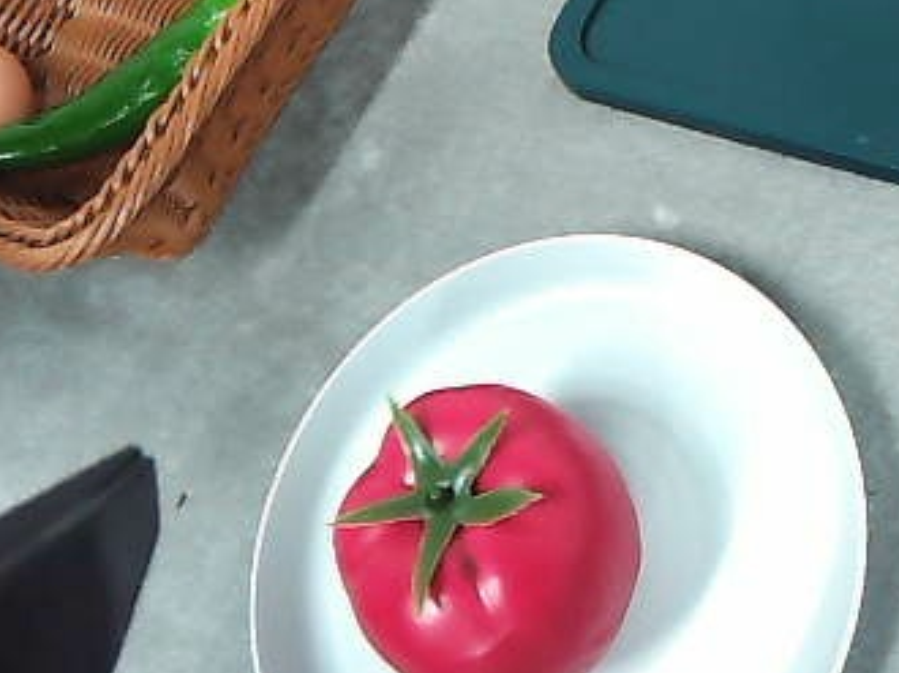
* **range to the long green chilli pepper from gripper tips:** 0.393 metres
